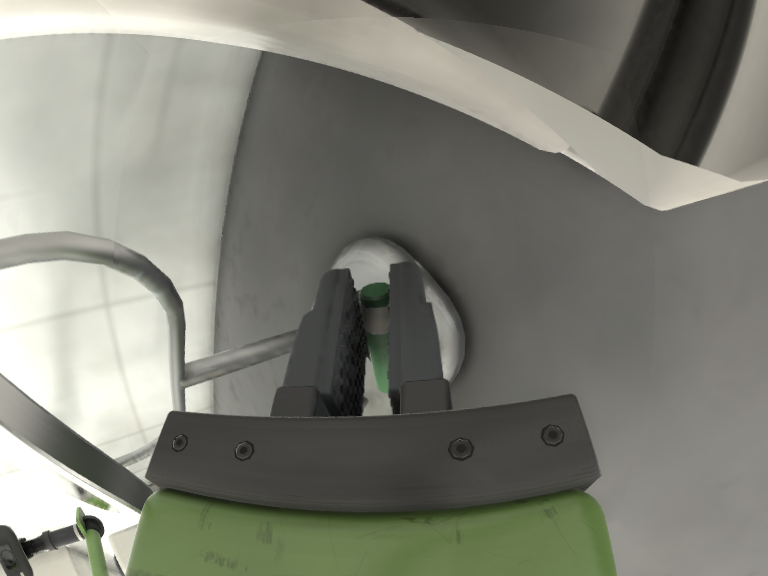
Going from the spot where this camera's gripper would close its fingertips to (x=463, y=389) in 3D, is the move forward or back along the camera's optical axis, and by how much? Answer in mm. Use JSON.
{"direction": "forward", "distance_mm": 60}

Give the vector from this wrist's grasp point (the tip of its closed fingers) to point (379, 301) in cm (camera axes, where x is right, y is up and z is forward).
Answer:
(0.1, 0.2, -0.6)

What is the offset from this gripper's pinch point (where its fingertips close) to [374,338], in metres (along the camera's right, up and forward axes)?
(-0.001, -0.013, 0.002)

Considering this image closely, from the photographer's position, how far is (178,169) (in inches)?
11.64

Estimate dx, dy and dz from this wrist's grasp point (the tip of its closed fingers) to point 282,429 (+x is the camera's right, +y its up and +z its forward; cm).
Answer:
(-1.9, -2.3, -6.6)

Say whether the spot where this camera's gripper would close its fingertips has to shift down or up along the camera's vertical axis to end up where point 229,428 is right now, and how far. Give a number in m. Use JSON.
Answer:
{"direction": "down", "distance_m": 0.024}

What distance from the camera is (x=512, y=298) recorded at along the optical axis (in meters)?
0.162

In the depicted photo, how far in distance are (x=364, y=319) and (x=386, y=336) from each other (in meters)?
0.011

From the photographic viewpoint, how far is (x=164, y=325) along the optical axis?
0.397 m

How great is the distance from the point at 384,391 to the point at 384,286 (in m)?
0.048

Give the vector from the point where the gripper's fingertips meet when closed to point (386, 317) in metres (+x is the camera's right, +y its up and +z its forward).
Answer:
(0.003, -0.005, -0.002)

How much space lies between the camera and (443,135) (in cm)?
17.0

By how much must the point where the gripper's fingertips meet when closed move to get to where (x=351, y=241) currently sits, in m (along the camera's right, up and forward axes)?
(-0.020, 0.038, 0.101)

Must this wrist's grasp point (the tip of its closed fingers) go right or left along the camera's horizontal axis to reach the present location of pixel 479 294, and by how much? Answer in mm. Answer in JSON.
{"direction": "right", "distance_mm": 52}

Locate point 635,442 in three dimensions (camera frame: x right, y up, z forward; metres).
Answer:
(0.123, -0.075, 0.125)

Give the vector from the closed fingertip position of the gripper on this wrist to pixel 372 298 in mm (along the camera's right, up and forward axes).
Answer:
(-2, 3, -6)

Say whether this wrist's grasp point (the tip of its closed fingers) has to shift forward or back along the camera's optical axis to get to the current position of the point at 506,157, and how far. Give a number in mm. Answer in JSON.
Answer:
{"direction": "forward", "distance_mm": 19}

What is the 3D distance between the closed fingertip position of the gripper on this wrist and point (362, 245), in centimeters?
7.7

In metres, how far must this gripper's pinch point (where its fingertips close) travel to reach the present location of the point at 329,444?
0.074
